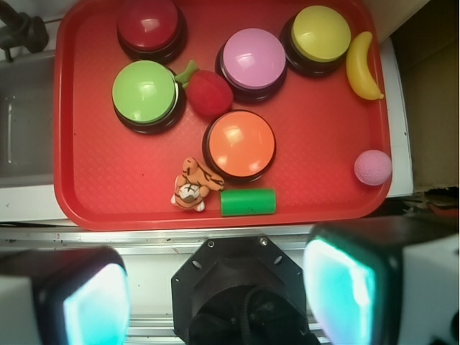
To fit around the domed button at pixel <251, 59>, the fingers should spread 3.0 inches.
distance from the small ball at pixel <373, 167> to the domed button at pixel <251, 59> is roughly 7.4 inches
The camera sees the domed button at pixel <251, 59> at a depth of 10.6 inches.
